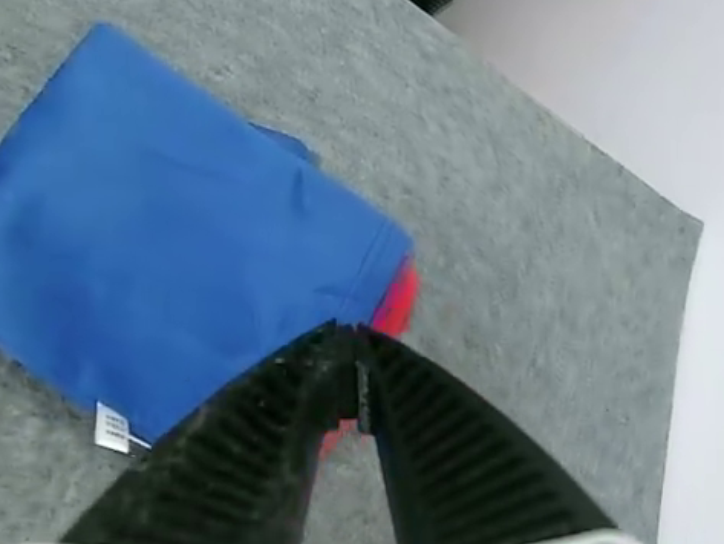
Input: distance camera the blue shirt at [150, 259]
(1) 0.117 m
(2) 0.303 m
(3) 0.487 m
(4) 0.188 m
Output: 2
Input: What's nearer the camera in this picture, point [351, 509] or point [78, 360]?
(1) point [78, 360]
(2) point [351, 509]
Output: 1
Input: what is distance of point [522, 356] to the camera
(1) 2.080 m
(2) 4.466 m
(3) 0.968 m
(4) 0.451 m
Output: 4
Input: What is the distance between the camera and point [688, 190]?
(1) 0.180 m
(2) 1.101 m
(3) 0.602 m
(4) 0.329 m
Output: 3
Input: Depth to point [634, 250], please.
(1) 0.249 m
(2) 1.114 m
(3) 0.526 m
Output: 3
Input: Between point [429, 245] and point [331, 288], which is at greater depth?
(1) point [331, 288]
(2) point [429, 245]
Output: 2
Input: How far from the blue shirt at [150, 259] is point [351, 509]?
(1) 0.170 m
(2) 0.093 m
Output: 1
